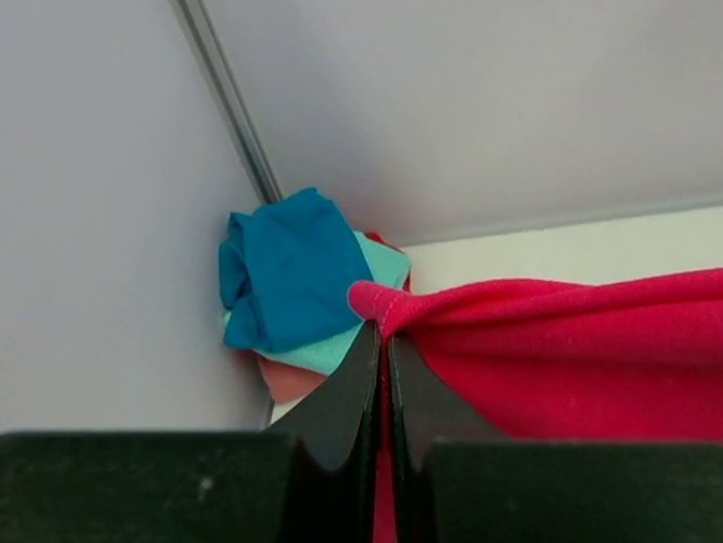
For this image, determine the depth of pixel (x=100, y=83). approx. 20.8 inches
Can you tell how far pixel (x=639, y=197) is from the camera? approx. 32.8 inches
What distance is there between pixel (x=100, y=83) and pixel (x=604, y=53)? approx. 22.4 inches
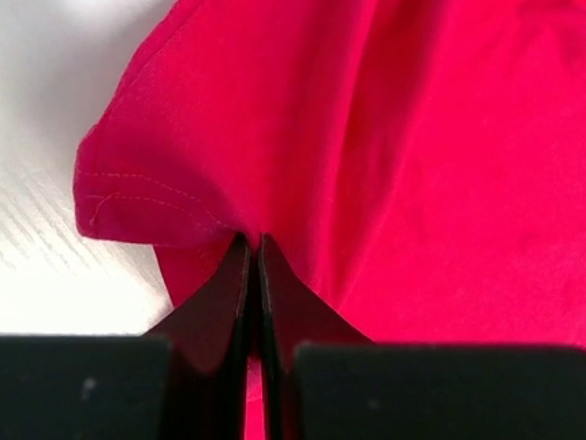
For this image, determine the depth of pixel (x=455, y=197). approx. 8.9 inches
Can you tell how far pixel (x=187, y=370) is from the camera? approx. 1.6 inches
What distance is there between pixel (x=268, y=0) and pixel (x=332, y=30)? approx. 0.9 inches
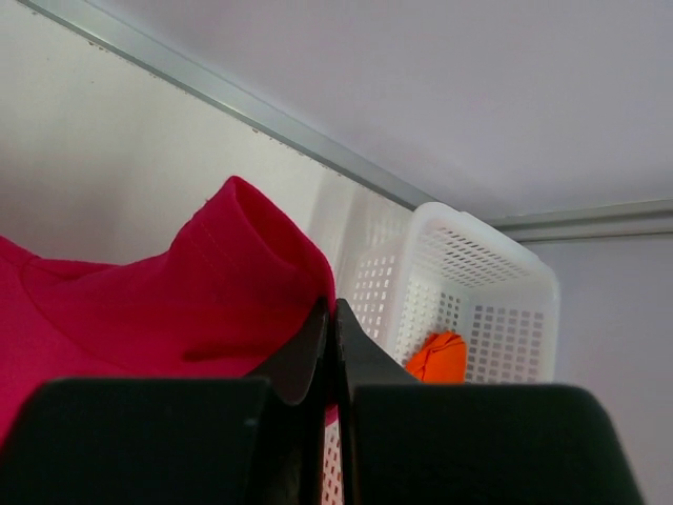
For this image, determine the depth of pixel (x=445, y=148). approx. 15.5 inches
Can you tell how far pixel (x=147, y=218) is from the camera? approx. 12.0 inches
What distance is there between pixel (x=147, y=218) and pixel (x=260, y=318)? approx. 7.9 inches
